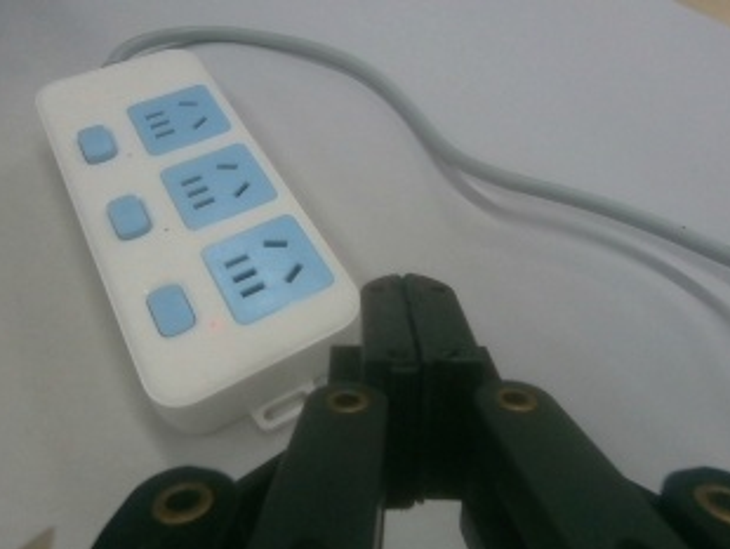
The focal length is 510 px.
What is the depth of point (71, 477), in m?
0.158
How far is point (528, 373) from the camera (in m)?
0.183
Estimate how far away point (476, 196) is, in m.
0.228
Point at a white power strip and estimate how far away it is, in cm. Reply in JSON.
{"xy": [231, 288], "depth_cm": 16.3}
